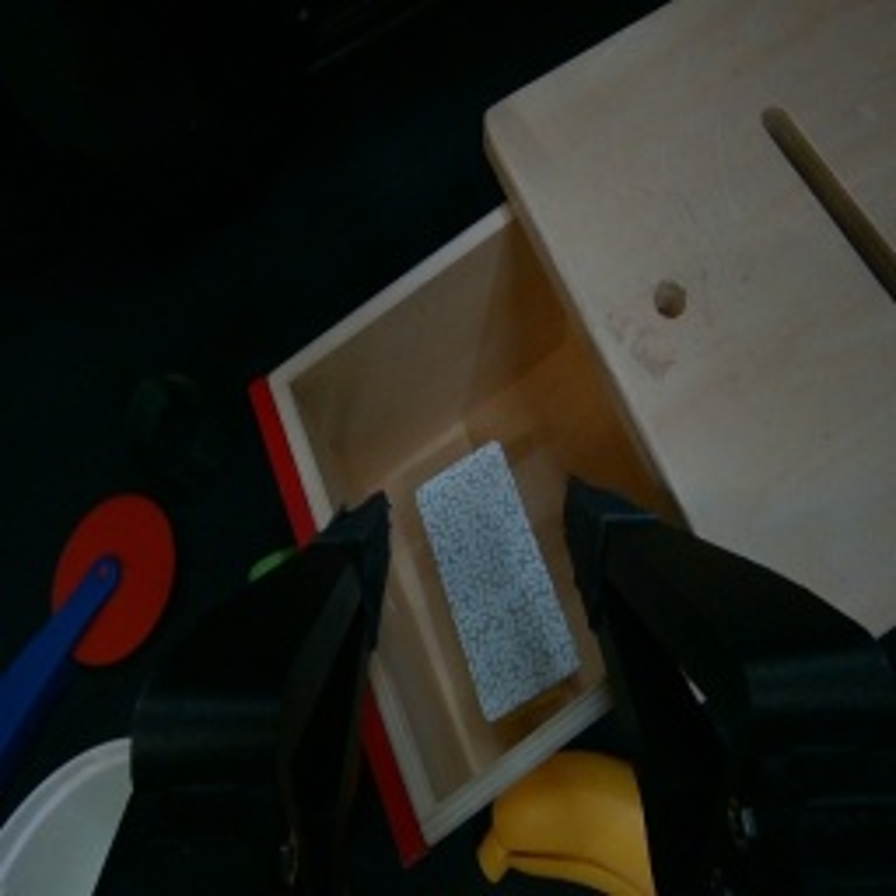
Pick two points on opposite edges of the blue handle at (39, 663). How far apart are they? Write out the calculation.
Physical span ≈ 2.0 cm
Edge pixels: (18, 651), (60, 675)
Apparent span = sqrt((60 - 18)^2 + (675 - 651)^2) = 48 px
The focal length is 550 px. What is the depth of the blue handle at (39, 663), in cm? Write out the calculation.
Depth = focal length * physical span / apparent span = 550 * 2.0 / 48 = 22.9 cm
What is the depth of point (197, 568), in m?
0.25
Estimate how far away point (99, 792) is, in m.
0.19
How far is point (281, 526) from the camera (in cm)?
25.4
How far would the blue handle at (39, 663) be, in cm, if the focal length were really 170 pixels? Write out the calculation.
Depth = focal length * physical span / apparent span = 170 * 2.0 / 48 = 7.1 cm
